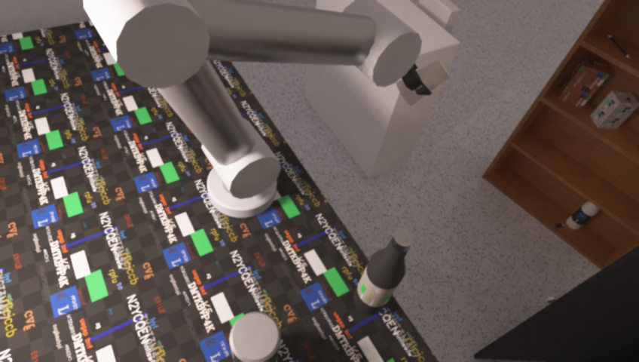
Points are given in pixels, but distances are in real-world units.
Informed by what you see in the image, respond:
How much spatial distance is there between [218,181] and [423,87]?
1.571 ft

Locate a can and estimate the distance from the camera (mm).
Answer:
(255, 338), 593 mm

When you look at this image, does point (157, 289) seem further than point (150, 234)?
No

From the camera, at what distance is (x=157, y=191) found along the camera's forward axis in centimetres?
85.6

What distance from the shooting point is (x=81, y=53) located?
109.2 cm

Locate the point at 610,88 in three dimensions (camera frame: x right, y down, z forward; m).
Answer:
(1.112, -0.352, 1.562)

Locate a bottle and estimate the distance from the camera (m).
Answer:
(383, 274), 0.633 m

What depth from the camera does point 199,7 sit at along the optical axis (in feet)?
1.636

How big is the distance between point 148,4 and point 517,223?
1.860 meters

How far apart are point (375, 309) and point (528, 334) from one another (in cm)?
79.9

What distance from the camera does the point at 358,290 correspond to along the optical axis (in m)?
0.728

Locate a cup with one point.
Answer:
[428,77]

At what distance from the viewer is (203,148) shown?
79.7cm

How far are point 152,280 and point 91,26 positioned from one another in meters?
0.829

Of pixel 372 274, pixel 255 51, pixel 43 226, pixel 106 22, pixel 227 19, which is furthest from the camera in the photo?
pixel 43 226

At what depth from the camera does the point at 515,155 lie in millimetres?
2014

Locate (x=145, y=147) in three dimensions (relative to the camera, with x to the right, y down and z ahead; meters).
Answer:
(-0.393, -0.076, 0.923)

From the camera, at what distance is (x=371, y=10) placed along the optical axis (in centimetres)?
70.1

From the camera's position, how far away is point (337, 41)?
0.634 metres

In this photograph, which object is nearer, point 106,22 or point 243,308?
point 106,22
